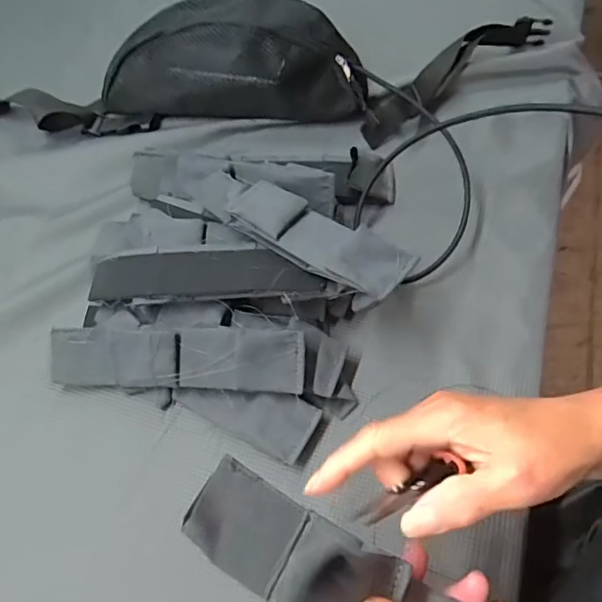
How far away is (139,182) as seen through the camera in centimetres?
51.0

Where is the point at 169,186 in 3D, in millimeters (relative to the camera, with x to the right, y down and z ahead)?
(-125, -108, 496)

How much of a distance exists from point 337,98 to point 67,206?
11.77 inches

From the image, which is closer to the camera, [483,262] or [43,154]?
[483,262]

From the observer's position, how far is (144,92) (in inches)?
22.55

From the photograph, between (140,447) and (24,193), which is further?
(24,193)

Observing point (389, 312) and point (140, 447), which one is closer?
point (140, 447)

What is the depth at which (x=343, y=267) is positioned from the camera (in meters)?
0.370

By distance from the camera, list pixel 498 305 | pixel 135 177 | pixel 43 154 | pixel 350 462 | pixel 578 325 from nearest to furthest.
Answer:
pixel 350 462
pixel 498 305
pixel 135 177
pixel 43 154
pixel 578 325

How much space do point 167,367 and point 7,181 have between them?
0.321 metres

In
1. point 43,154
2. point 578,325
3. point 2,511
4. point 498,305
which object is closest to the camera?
point 2,511

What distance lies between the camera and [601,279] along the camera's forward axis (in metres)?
1.432

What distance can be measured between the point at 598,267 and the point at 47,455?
1474 mm

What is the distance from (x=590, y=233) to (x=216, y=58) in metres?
1.275

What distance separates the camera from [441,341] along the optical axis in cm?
43.3

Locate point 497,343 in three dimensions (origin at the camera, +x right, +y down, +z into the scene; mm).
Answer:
(161, 36, 431)

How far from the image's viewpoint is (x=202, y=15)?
1.781 ft

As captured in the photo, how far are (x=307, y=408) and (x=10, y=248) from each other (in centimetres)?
32.4

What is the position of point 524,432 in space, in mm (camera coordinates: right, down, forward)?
(102, 60, 238)

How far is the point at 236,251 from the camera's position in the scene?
0.412 meters

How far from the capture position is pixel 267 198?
0.412 meters

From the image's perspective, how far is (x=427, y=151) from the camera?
0.513 m

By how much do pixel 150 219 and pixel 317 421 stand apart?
0.228 metres
